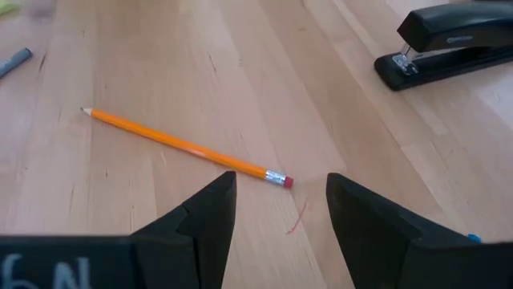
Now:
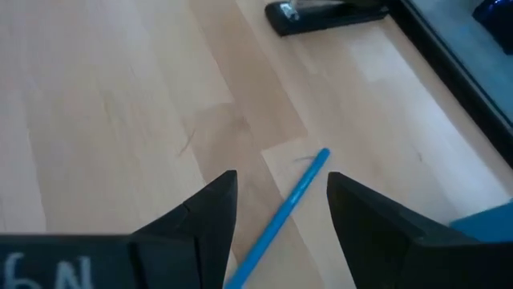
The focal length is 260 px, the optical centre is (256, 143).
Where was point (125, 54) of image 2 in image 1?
[238, 121]
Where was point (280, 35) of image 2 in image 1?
[394, 90]
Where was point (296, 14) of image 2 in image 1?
[413, 65]
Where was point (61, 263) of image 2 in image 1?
on the gripper
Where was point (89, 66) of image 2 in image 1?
[207, 135]
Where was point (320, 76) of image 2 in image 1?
[448, 135]
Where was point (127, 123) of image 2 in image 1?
[240, 193]
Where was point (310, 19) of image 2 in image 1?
[430, 69]
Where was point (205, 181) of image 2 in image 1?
[321, 265]
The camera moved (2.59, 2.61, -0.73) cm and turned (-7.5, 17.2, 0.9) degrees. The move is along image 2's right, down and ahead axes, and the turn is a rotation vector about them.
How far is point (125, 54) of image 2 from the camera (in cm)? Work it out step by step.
Same point in image 1: (238, 121)
Lens distortion: small
Without the rotation = (238, 121) rotated by (7.5, -17.2, -0.9) degrees = (153, 84)
Shift in y = 84 - 54 = 30 px
Pixels from centre = 84 - 143 = -59 px
Depth = (focal length · move down - pixels from centre · move ahead) / shift = (260 · 2.61 - (-59) · (-0.73)) / 30 = (678.6 - 43.07) / 30 = 635.53 / 30 = 21.2 cm
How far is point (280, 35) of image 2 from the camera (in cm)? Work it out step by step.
Same point in image 1: (394, 90)
Lens distortion: small
Without the rotation = (394, 90) rotated by (7.5, -17.2, -0.9) degrees = (307, 59)
Shift in x = 307 - 280 = 27 px
Pixels from centre = 307 - 256 = 51 px
Depth = (focal length · move right - pixels from centre · move ahead) / shift = (260 · 2.59 - 51 · (-0.73)) / 27 = (673.4 - (-37.23)) / 27 = 710.63 / 27 = 26.3 cm
